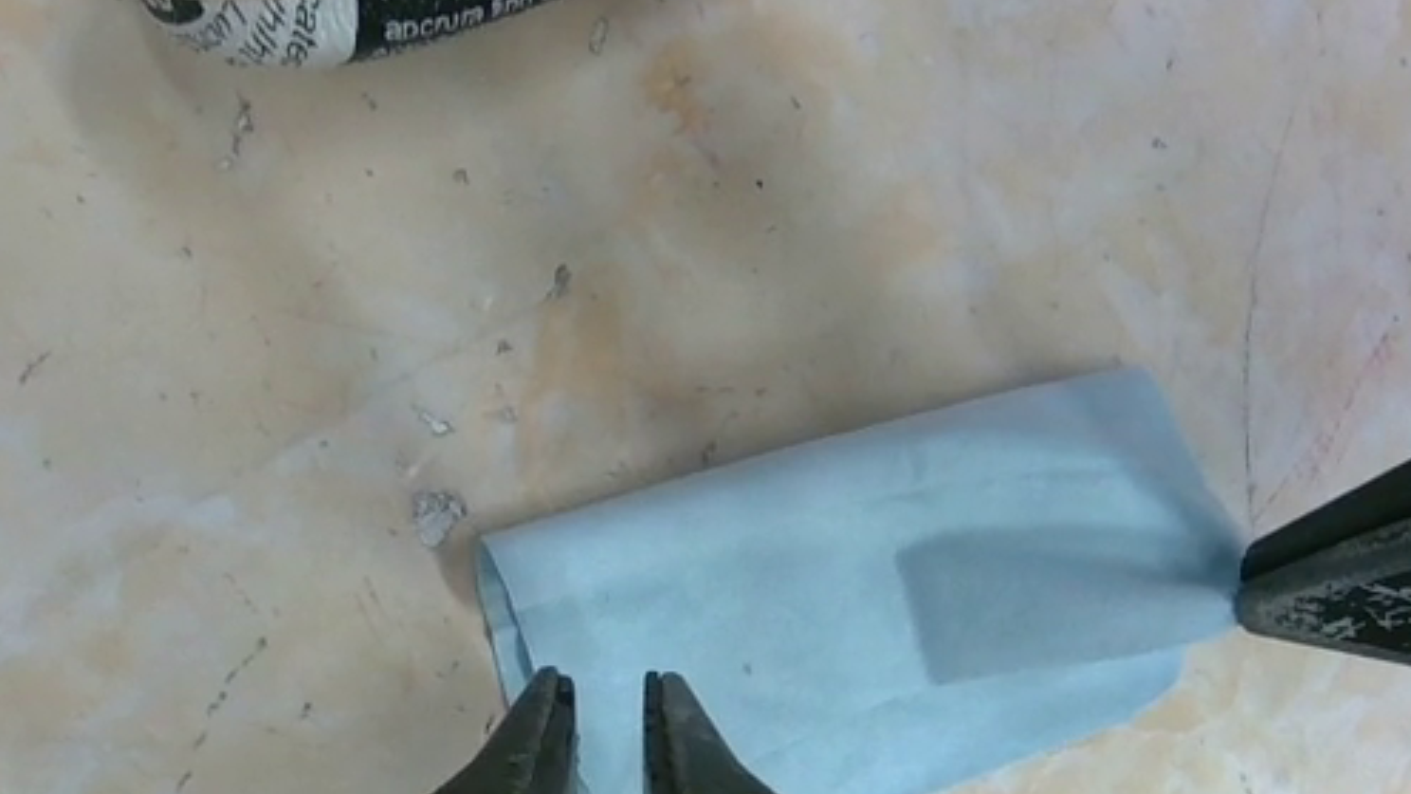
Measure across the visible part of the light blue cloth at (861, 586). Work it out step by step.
Physical size: about 6.7 cm
Edge pixels: (812, 444), (933, 791)
Size in pixels = sqrt((933 - 812)^2 + (791 - 444)^2) = 367 px
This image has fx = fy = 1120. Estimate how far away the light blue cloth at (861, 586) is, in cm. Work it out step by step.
Distance = focal length * physical size / size in pixels = 1120 * 6.7 / 367 = 20.4 cm
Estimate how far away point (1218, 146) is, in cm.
22.6
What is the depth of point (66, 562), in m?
0.159
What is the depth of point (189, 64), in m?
0.165
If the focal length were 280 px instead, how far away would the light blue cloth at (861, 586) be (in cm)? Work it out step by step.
Distance = focal length * physical size / size in pixels = 280 * 6.7 / 367 = 5.1 cm
